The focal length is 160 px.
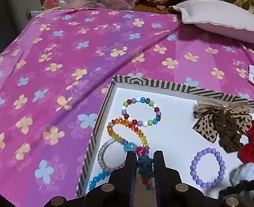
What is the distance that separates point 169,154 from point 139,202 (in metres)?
0.10

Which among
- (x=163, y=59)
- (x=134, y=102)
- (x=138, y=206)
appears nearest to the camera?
(x=138, y=206)

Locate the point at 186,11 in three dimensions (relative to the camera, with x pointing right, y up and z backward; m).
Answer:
(0.182, 0.301, -0.443)

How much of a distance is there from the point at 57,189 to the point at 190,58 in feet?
1.40

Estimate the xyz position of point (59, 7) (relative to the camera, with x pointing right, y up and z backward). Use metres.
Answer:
(-0.345, 0.473, -0.663)

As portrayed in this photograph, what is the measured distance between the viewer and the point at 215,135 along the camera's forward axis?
10.38 inches

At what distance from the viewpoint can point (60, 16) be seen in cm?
58.4

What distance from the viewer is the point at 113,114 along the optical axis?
30.4 centimetres

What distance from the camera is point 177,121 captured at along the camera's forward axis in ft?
0.95

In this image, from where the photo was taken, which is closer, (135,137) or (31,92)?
(135,137)

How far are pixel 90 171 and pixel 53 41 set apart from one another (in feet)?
1.41

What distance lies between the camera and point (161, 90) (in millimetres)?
321

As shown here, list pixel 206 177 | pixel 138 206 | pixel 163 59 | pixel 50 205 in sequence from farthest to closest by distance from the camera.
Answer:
pixel 163 59 > pixel 206 177 > pixel 138 206 > pixel 50 205

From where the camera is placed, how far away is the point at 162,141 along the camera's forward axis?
27.0 cm

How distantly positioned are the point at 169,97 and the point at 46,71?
0.32 m

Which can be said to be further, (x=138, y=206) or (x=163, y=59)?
(x=163, y=59)

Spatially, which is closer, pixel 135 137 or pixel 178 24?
pixel 135 137

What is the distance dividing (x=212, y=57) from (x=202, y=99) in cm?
18.4

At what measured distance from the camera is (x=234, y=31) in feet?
1.28

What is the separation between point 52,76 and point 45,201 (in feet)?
0.94

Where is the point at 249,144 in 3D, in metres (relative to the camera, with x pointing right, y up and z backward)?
(0.227, -0.074, -0.237)

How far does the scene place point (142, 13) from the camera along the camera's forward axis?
1.907ft

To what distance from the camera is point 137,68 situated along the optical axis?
38.2 cm
